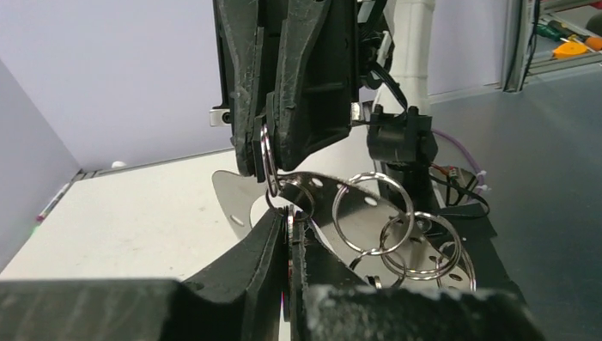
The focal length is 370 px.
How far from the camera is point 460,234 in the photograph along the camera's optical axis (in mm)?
491

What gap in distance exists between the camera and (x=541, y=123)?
64.0cm

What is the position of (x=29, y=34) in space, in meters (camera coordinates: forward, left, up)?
(0.770, 0.565, 0.282)

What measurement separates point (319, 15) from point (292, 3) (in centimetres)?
1.2

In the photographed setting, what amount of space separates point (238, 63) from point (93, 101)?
860mm

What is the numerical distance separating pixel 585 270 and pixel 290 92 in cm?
45.8

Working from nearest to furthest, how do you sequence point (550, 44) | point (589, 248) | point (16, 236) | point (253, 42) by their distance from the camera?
point (253, 42) < point (589, 248) < point (16, 236) < point (550, 44)

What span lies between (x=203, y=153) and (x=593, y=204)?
0.72 metres

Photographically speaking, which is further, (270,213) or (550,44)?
(550,44)

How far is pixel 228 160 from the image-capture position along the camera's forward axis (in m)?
0.80

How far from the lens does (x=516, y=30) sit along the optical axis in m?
0.68

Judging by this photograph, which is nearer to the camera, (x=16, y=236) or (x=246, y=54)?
(x=246, y=54)

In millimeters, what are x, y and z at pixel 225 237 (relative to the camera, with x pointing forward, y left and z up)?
(607, 123, -109)

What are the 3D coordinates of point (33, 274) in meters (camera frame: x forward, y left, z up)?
(0.654, 0.475, -0.185)

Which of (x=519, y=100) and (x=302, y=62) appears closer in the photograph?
(x=302, y=62)

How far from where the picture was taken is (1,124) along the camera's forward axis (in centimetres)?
77.6

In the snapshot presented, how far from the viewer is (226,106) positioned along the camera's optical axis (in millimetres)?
204

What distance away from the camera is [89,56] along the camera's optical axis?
0.79 m

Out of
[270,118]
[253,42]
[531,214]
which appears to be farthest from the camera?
[531,214]

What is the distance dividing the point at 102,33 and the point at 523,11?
2.658ft

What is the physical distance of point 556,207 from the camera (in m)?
0.49

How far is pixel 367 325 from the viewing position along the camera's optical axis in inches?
1.23

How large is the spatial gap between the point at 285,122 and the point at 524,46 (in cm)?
74.0
